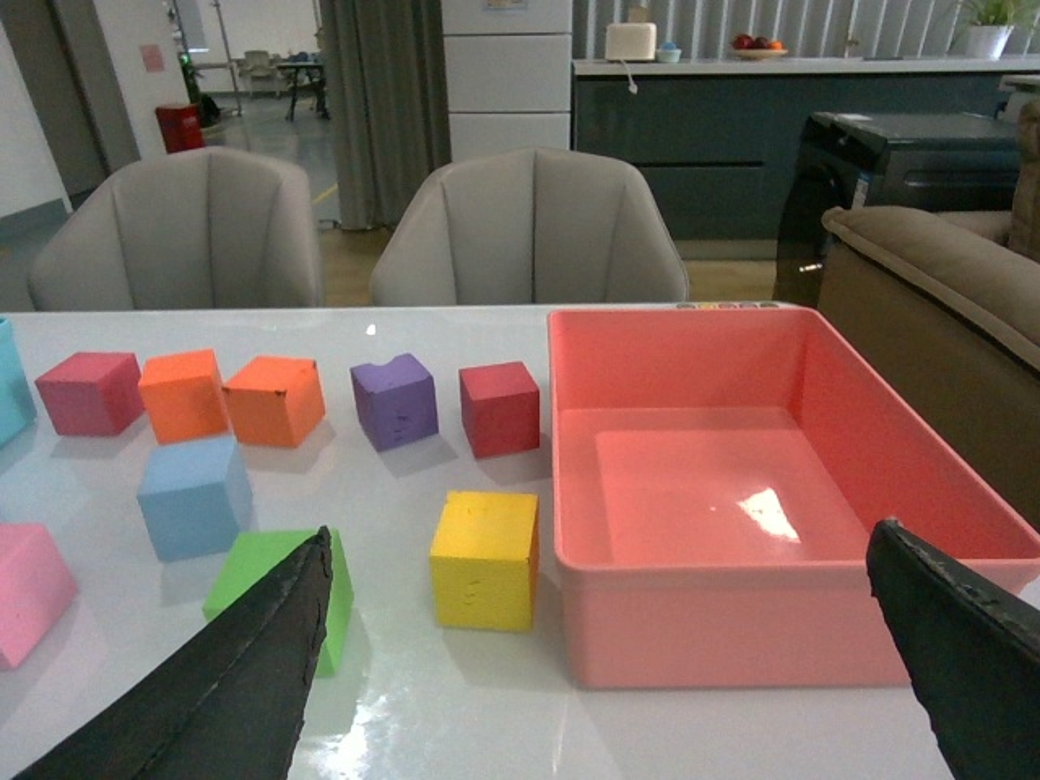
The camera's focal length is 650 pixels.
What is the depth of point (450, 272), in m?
1.07
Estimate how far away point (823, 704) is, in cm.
36.0
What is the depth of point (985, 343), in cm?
110.1
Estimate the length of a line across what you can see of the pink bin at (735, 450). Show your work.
Real size: about 28.9 cm
Edge pixels: (555, 500), (997, 494)
Size in pixels = sqrt((997 - 555)^2 + (500 - 494)^2) = 442 px
